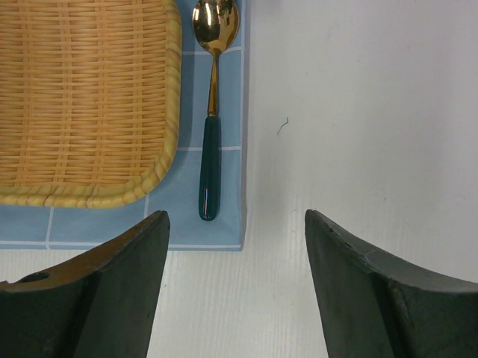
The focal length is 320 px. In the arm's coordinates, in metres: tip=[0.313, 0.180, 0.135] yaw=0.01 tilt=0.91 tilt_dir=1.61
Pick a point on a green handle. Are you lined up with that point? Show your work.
Green handle: at (210, 156)
Where the gripper would land if it went straight down: (242, 203)
Error right in the picture ≈ -0.026 m
Error up in the picture ≈ 0.039 m
Picture right, in the arm's axes = (cos(yaw), sin(yaw)) = (cos(0.01), sin(0.01)) = (1.000, 0.010)
Picture up, in the arm's axes = (-sin(yaw), cos(yaw)) = (-0.010, 1.000)
Move = error right × picture right + error up × picture up = -0.026 × (1.000, 0.010) + 0.039 × (-0.010, 1.000) = (-0.026, 0.039) m
Goal = tip + move = (0.313, 0.180) + (-0.026, 0.039) = (0.287, 0.219) m
Length of the move = √((-0.026)² + 0.039²) = 0.047 m
Lined up (within 0.02 m)? 0.047 ≥ 0.02, so no
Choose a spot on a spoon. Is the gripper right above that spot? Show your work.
Spoon: at (217, 30)
Where the gripper would land if it went straight down: (242, 203)
Error right in the picture ≈ -0.020 m
Error up in the picture ≈ 0.137 m
Picture right, in the arm's axes = (cos(yaw), sin(yaw)) = (cos(0.01), sin(0.01)) = (1.000, 0.010)
Picture up, in the arm's axes = (-sin(yaw), cos(yaw)) = (-0.010, 1.000)
Move = error right × picture right + error up × picture up = -0.020 × (1.000, 0.010) + 0.137 × (-0.010, 1.000) = (-0.021, 0.137) m
Goal = tip + move = (0.313, 0.180) + (-0.021, 0.137) = (0.292, 0.317) m
Length of the move = √((-0.021)² + 0.137²) = 0.139 m
Lined up (within 0.02 m)? 0.139 ≥ 0.02, so no
